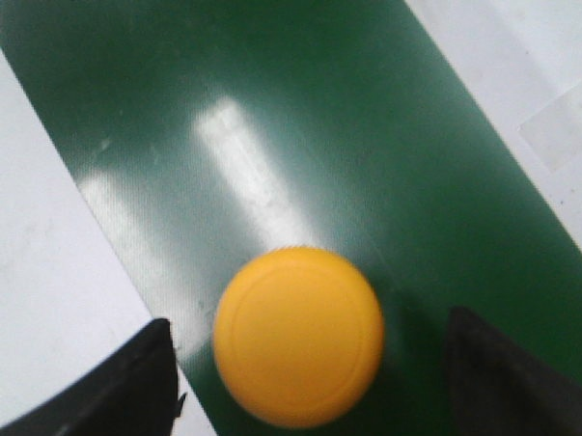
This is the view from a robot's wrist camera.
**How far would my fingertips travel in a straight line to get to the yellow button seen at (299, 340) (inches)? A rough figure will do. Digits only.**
1

